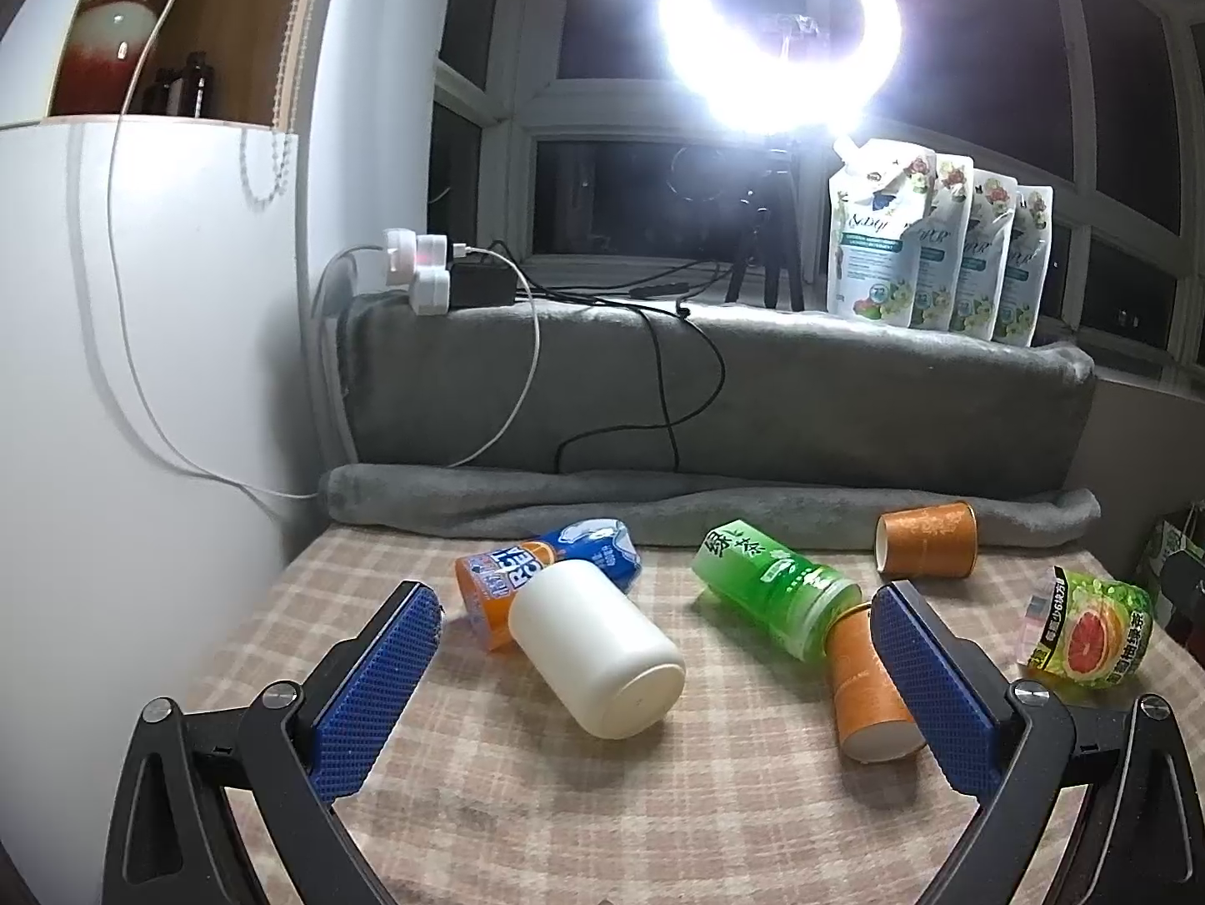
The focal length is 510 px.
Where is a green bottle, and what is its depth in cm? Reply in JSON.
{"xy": [789, 595], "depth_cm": 31.1}
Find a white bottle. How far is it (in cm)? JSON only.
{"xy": [617, 674], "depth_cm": 23.5}
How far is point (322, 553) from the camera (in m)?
0.382
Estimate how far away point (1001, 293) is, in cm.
52.9
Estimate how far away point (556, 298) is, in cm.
45.4
